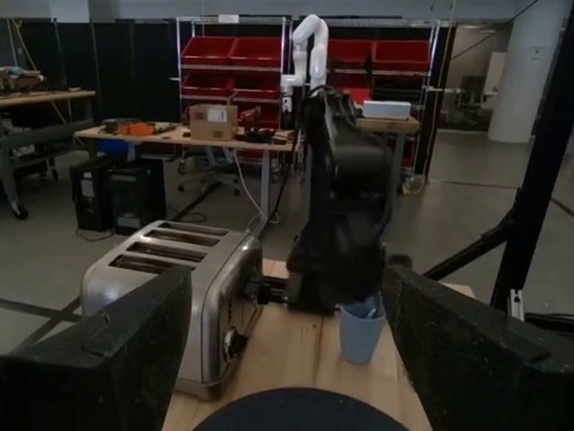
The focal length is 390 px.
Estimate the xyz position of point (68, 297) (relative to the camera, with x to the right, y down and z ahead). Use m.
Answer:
(-1.342, 0.504, 2.275)

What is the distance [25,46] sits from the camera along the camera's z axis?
4.515 metres

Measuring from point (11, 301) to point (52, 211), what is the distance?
5.023 ft

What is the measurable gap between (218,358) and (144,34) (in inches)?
187.51

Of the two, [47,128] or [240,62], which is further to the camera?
[240,62]

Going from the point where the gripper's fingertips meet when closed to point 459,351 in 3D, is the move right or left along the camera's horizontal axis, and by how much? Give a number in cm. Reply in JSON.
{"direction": "right", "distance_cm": 3.1}

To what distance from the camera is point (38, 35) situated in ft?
14.774

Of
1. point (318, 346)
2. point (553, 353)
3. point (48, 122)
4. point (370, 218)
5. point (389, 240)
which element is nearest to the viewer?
point (553, 353)

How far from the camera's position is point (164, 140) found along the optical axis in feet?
9.646

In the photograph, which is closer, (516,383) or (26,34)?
(516,383)

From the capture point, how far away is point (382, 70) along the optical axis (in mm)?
3967

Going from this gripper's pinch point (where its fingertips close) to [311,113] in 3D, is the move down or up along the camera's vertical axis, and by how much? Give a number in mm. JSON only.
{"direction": "up", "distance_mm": 185}

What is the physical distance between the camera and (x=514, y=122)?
18.356 feet

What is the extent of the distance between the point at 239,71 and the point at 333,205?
4.157 m

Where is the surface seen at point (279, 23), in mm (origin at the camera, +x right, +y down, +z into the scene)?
(-95, -2171, 4388)

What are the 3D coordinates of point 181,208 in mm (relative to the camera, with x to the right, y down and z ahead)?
(-995, -60, 3569)

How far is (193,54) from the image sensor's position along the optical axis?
4393 mm

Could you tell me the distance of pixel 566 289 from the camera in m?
2.775

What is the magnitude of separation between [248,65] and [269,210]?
172.8 centimetres

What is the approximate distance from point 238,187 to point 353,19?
7.213 ft

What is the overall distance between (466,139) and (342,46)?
289.7 centimetres

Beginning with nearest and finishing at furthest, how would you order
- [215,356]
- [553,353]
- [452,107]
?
[553,353]
[215,356]
[452,107]

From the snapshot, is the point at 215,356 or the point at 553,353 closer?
the point at 553,353

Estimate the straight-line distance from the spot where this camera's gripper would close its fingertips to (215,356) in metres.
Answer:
0.512

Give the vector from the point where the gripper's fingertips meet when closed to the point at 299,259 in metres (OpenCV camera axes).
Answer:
(0.016, 0.047, 0.488)

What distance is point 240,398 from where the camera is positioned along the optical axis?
0.599 meters

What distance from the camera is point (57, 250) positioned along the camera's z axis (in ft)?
9.255
